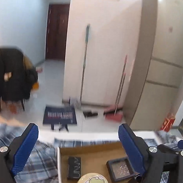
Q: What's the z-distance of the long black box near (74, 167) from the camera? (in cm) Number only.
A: 25.8
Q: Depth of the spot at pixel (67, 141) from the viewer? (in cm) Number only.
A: 36.1
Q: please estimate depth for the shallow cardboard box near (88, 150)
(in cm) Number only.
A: 31.5
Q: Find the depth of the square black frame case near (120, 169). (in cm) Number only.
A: 28.3
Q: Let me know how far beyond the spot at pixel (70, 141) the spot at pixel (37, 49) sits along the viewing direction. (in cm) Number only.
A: 289.6
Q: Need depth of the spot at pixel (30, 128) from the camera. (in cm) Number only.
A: 9.6
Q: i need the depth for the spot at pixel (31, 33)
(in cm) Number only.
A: 262.4
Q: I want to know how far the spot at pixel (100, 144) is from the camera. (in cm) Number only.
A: 31.8
